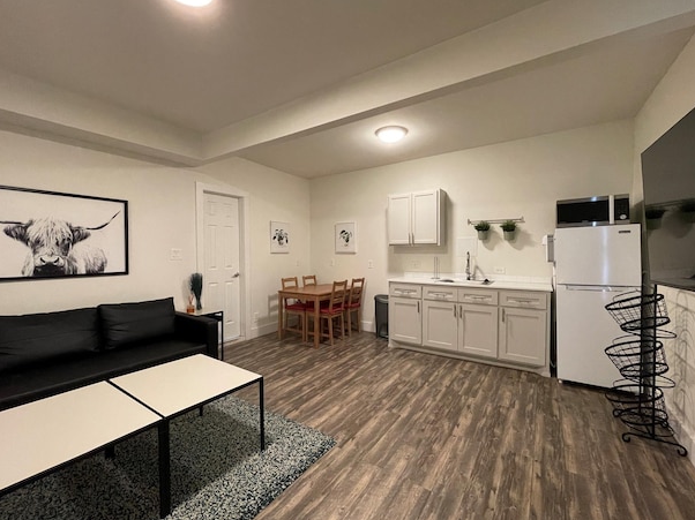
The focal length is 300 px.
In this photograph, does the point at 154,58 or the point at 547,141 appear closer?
the point at 154,58

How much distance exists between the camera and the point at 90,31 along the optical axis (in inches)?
71.9

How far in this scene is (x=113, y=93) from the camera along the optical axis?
2542 mm

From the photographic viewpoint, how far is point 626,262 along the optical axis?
8.54ft

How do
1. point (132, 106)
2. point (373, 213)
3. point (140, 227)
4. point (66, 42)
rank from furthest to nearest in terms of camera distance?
point (373, 213) → point (140, 227) → point (132, 106) → point (66, 42)

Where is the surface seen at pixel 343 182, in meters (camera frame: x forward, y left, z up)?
(5.10, 0.07, 1.33)

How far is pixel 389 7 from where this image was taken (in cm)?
164

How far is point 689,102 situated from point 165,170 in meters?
4.60

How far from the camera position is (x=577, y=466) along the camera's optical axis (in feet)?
5.98

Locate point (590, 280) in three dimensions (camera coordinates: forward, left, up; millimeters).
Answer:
(2727, -2238, -190)

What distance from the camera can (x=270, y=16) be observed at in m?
1.71

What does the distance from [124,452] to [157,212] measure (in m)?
2.40

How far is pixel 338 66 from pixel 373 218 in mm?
2781

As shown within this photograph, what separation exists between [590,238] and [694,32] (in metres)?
1.52

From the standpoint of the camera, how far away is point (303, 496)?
5.33 ft

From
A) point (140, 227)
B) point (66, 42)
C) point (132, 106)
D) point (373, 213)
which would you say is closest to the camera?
point (66, 42)

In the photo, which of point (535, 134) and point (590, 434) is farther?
point (535, 134)

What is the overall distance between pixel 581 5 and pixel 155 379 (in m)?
3.27

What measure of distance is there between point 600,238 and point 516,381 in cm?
157

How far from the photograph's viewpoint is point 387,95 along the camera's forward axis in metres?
2.17

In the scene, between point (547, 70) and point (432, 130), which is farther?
point (432, 130)

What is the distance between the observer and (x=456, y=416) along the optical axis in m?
2.39

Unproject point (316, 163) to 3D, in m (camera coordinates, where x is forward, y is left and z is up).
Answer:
(4.49, 0.46, 1.47)
